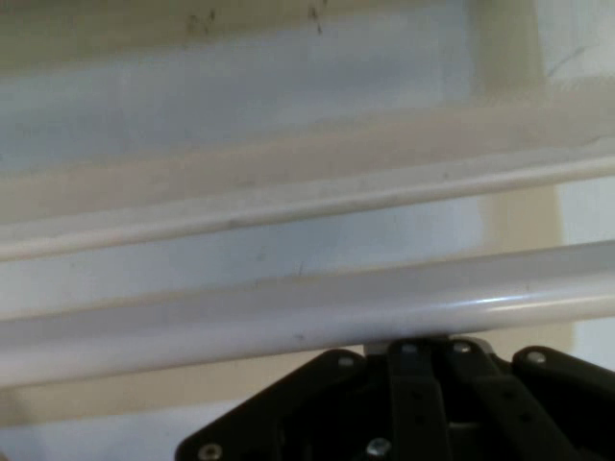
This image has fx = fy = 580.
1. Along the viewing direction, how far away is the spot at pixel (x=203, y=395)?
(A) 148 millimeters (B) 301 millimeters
B
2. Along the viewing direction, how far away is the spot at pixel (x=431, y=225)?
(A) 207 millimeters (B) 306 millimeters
B
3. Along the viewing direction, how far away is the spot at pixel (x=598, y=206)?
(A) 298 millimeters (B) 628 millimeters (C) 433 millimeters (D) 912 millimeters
A
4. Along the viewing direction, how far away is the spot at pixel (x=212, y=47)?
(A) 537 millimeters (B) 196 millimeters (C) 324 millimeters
C
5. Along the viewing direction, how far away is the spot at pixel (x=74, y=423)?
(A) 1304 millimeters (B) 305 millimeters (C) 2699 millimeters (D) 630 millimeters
B
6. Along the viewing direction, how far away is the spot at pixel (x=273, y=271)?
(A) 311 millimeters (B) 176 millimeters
A
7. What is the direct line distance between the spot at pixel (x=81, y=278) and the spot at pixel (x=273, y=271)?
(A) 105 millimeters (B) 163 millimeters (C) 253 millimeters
A
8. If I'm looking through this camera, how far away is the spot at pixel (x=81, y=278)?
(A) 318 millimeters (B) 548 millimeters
A
